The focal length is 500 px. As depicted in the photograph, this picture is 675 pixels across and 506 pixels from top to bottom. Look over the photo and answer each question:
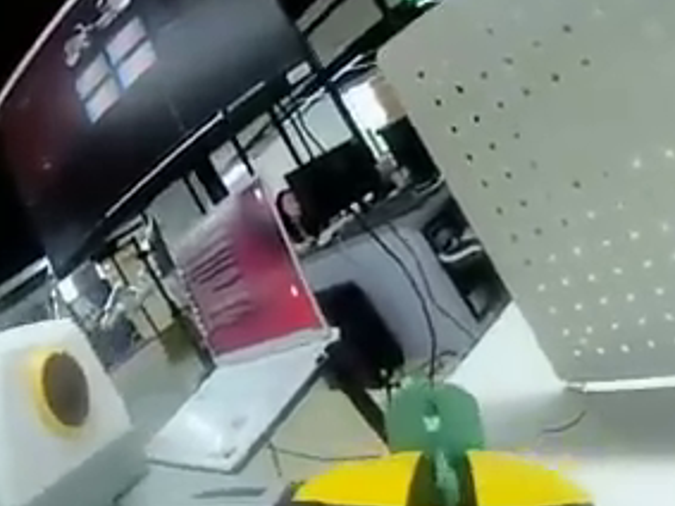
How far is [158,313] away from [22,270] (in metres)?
2.409

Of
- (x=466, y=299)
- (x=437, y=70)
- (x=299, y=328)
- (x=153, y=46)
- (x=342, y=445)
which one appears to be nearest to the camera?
(x=437, y=70)

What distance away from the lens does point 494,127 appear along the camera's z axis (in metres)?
0.360

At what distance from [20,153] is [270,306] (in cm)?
54.1

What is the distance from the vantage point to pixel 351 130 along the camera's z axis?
479.5 centimetres

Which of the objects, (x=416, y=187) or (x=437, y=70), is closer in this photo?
(x=437, y=70)

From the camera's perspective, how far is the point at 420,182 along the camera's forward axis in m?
2.973

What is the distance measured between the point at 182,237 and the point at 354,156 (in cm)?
237.5

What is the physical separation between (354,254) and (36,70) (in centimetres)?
207.2

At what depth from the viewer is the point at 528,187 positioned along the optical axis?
0.367 m

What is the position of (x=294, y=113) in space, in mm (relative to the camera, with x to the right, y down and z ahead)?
(-494, -1496, 5327)

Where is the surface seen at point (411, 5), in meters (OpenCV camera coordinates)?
(0.524, -1.933, 3.587)

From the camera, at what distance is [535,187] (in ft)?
1.187

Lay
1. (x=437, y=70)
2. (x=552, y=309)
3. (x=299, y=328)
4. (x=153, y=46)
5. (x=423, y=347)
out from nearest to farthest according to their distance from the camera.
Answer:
(x=437, y=70) < (x=552, y=309) < (x=153, y=46) < (x=299, y=328) < (x=423, y=347)

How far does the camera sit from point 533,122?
0.334 metres

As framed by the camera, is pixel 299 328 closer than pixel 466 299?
Yes

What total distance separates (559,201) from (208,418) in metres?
0.581

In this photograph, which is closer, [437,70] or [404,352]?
[437,70]

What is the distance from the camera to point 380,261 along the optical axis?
258.1 cm

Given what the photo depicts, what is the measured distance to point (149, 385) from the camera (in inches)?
166.31

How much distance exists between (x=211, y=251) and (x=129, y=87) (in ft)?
1.000

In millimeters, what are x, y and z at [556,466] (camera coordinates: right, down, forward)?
(180, 189, 377)

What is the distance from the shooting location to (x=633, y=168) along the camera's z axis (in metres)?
0.295
